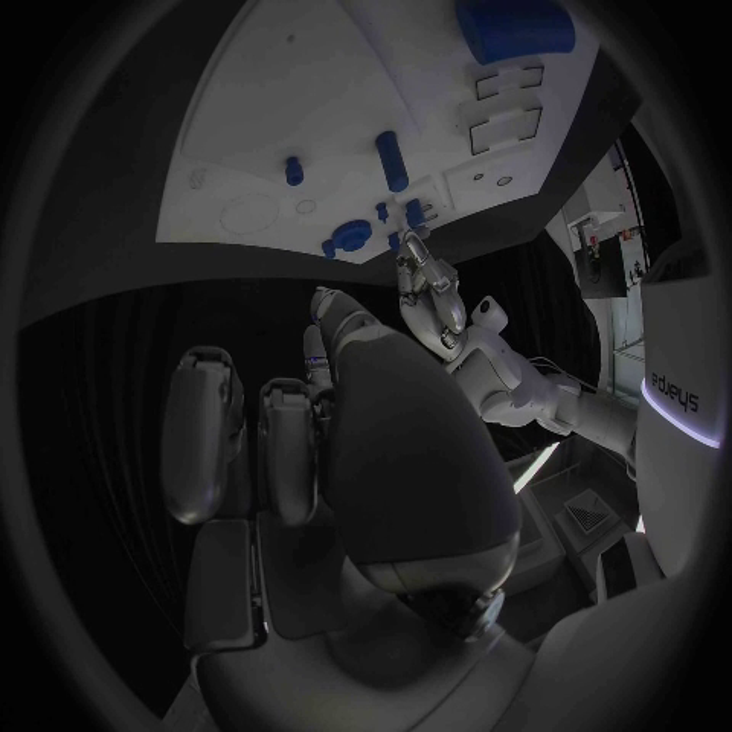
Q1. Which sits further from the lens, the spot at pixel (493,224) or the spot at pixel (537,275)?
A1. The spot at pixel (537,275).

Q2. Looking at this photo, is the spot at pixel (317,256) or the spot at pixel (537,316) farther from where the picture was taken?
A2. The spot at pixel (537,316).

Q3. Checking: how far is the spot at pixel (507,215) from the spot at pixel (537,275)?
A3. Around 114.3 cm.

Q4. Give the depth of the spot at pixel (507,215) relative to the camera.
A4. Around 32.2 cm.

